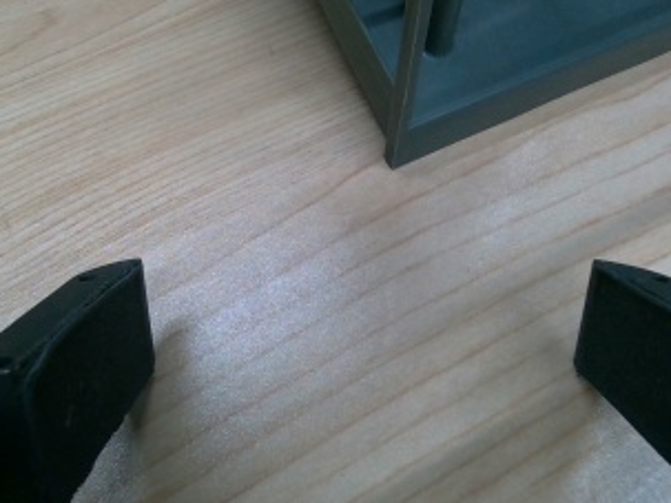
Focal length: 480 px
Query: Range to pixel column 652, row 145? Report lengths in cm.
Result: I'd say 12.9 cm.
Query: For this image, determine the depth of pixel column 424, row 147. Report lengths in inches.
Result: The depth is 4.7 in.
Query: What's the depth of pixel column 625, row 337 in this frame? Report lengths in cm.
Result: Approximately 7.7 cm.
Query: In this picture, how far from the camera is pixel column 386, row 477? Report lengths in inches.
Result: That's 3.6 in.
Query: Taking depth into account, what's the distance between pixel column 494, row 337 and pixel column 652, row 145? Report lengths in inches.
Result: I'd say 2.8 in.
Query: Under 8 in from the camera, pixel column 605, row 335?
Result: yes
